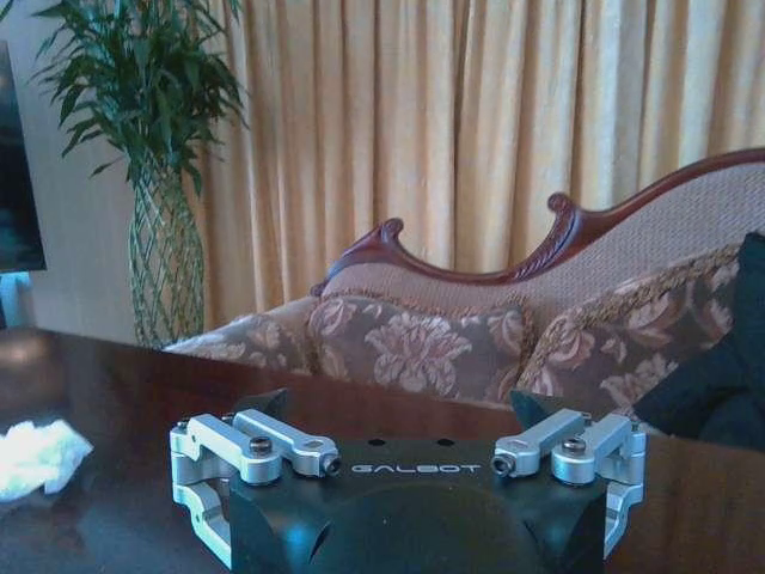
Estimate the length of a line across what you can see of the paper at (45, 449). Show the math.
Real span ≈ 4.2 cm
Opposite edges: (44, 426), (47, 493)
Apparent span = sqrt((47 - 44)^2 + (493 - 426)^2) = 67 px
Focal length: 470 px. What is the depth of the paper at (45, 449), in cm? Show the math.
Distance = focal length * real span / apparent span = 470 * 4.2 / 67 = 29.5 cm
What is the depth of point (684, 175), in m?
1.283
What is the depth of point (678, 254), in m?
1.231
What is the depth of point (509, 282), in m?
1.517
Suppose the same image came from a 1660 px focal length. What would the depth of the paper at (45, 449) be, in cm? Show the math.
Distance = focal length * real span / apparent span = 1660 * 4.2 / 67 = 104.1 cm
